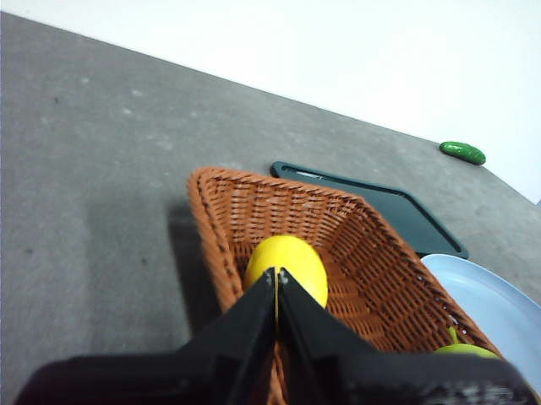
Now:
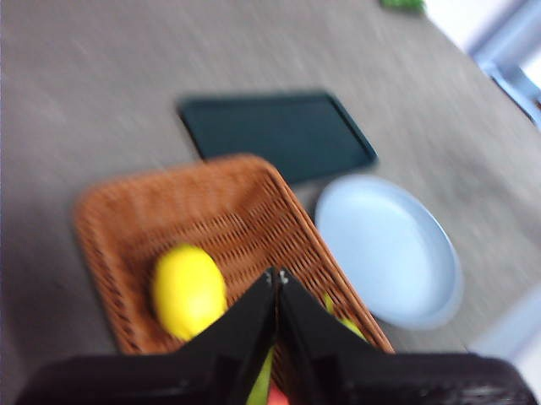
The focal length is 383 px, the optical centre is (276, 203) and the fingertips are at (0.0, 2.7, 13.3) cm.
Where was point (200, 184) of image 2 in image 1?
[299, 200]
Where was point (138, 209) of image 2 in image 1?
[241, 201]
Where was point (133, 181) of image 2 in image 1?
[243, 170]
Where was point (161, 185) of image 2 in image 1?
[266, 184]
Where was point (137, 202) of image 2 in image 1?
[241, 193]
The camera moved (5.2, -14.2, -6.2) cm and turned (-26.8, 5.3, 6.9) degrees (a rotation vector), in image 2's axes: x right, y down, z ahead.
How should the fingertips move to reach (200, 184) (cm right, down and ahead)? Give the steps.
In image 1: (299, 200)
Lens distortion: small
Without the rotation = (299, 200) rotated by (26.8, -5.3, -6.9) degrees = (251, 5)
Shift in y = 5 − 184 = -179 px
Pixels from centre = 5 − 203 = -198 px
Depth = (focal length × move down − pixels from centre × move ahead) / shift = (383 × (-14.2) − (-198) × (-6.2)) / (-179) = (-5438.6 − 1227.6) / (-179) = -6666.2 / (-179) = 37.2 cm
Right of the camera = (x − centre x) × depth / focal length = (200 − 276) × 37.2 / 383 = -7.4 cm
Down from the camera = (y − centre y) × depth / focal length = (184 − 203) × 37.2 / 383 = -1.8 cm
From the fingertips = (right, down, depth) − fingertips = (-7.4, -1.8, 37.2) − (0.0, 2.7, 13.3) = (-7.4, -4.5, 23.9) cm
Between the fingers? no
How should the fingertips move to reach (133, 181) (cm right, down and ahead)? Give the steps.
In image 1: (243, 170)
Lens distortion: small
Without the rotation = (243, 170) rotated by (26.8, -5.3, -6.9) degrees = (181, -28)
Shift in y = -28 − 181 = -209 px
Pixels from centre = -28 − 203 = -231 px
Depth = (focal length × move down − pixels from centre × move ahead) / shift = (383 × (-14.2) − (-231) × (-6.2)) / (-209) = (-5438.6 − 1432.2) / (-209) = -6870.8 / (-209) = 32.9 cm
Right of the camera = (x − centre x) × depth / focal length = (133 − 276) × 32.9 / 383 = -12.3 cm
Down from the camera = (y − centre y) × depth / focal length = (181 − 203) × 32.9 / 383 = -1.9 cm
From the fingertips = (right, down, depth) − fingertips = (-12.3, -1.9, 32.9) − (0.0, 2.7, 13.3) = (-12.3, -4.6, 19.6) cm
Between the fingers? no
